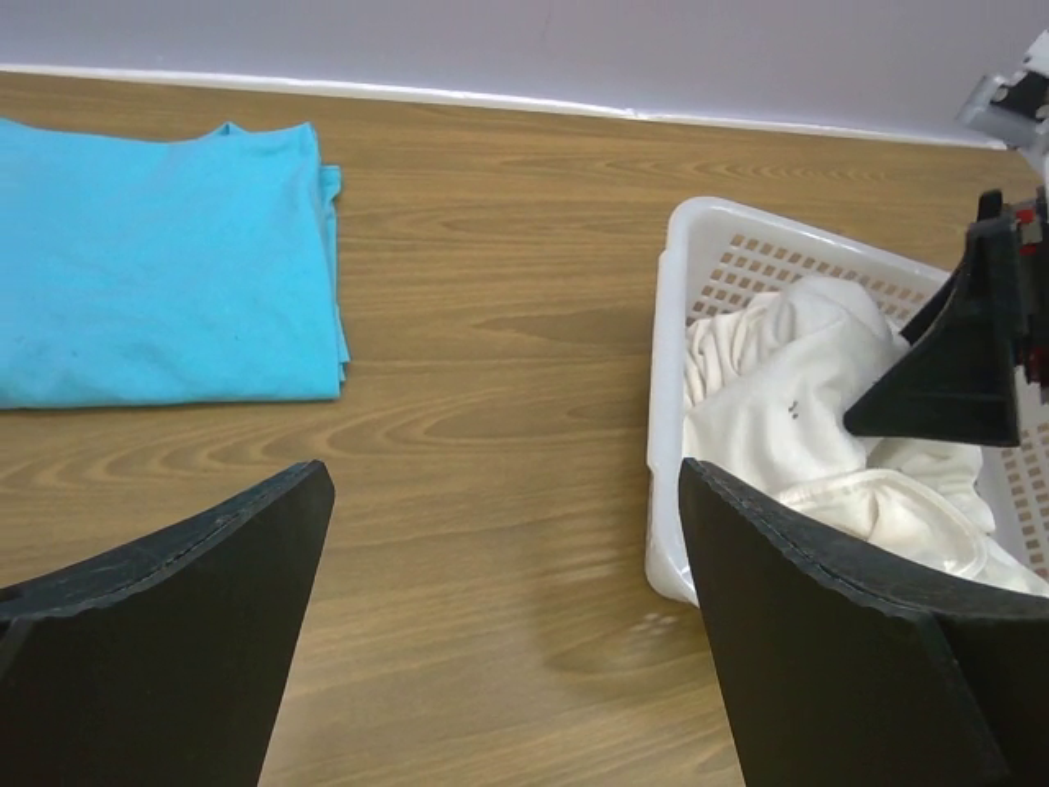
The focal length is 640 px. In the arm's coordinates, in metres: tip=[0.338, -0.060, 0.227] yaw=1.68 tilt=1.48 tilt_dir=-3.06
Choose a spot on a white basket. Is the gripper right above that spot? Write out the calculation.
White basket: pixel (730, 253)
Spot straight below the gripper: (418, 663)
Error right in the picture ~ 0.174 m
Error up in the picture ~ 0.246 m
Picture right, in the arm's axes = (cos(yaw), sin(yaw)) = (cos(1.68), sin(1.68)) = (-0.109, 0.994)
Picture up, in the arm's axes = (-sin(yaw), cos(yaw)) = (-0.994, -0.109)
Move = error right * picture right + error up * picture up = 0.174 * (-0.109, 0.994) + 0.246 * (-0.994, -0.109) = (-0.263, 0.146) m
Target = tip + move = (0.338, -0.060) + (-0.263, 0.146) = (0.075, 0.086) m
Length of the move = sqrt((-0.263)**2 + 0.146**2) = 0.301 m
Lined up (within 0.02 m)? 0.301 >= 0.02, so no
